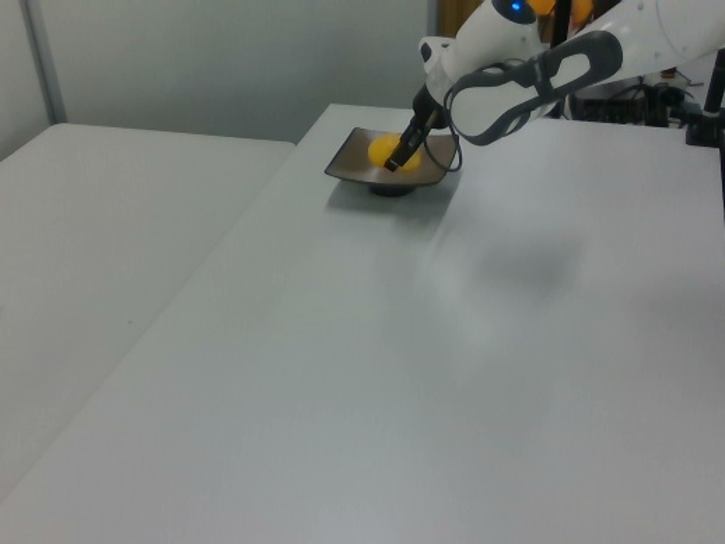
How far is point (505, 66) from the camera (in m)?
1.21
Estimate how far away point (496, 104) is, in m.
1.16
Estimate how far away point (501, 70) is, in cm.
119.9
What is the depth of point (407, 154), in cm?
141.2
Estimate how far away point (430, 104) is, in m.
1.35
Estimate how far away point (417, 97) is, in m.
1.38
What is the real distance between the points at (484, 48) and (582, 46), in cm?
19.3
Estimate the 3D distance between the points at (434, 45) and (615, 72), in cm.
35.3
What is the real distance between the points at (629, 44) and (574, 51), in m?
0.06
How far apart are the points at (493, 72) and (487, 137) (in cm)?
9.0
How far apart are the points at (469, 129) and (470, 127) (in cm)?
0.4
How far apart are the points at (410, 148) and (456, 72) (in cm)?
15.5
